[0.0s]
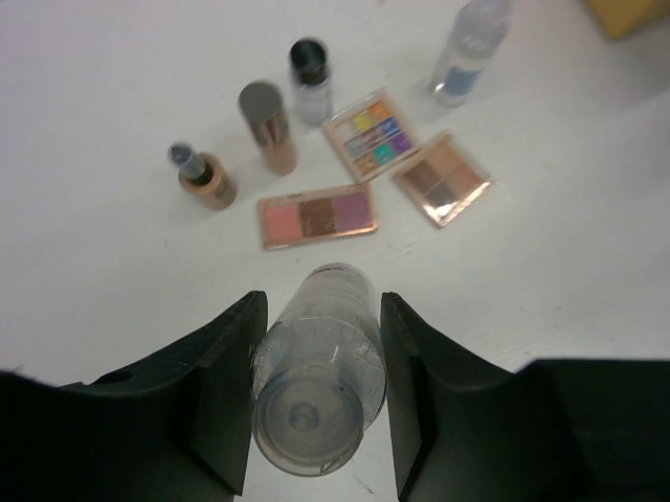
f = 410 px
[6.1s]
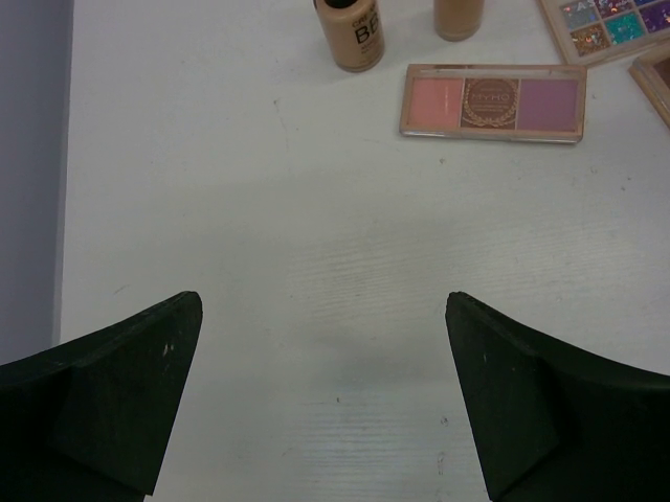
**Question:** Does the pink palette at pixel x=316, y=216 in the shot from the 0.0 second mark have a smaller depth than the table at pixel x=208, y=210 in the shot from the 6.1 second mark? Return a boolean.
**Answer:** False

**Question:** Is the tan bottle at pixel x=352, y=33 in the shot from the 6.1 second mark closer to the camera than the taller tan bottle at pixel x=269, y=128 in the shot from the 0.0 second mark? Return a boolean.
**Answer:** True

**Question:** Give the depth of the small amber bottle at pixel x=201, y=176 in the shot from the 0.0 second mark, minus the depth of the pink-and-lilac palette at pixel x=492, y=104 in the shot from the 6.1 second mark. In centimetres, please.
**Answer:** 7.2 centimetres

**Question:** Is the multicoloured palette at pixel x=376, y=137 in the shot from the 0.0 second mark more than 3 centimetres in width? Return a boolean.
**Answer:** True

